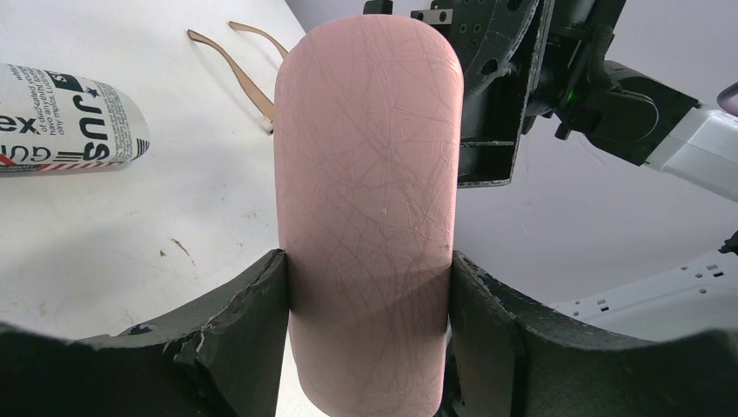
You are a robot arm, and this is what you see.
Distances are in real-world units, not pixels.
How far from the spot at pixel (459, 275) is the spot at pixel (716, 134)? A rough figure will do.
Approximately 0.31 m.
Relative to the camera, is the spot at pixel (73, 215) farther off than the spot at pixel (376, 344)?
Yes
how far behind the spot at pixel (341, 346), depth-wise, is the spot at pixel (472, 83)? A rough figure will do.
Around 0.08 m, I think.
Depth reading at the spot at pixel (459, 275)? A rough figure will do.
It's 0.12 m away.
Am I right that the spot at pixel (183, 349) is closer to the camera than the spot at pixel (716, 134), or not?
Yes
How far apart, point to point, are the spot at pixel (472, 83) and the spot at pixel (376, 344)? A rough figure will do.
About 0.15 m.
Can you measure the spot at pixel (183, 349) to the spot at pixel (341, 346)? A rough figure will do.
Somewhere around 0.07 m.
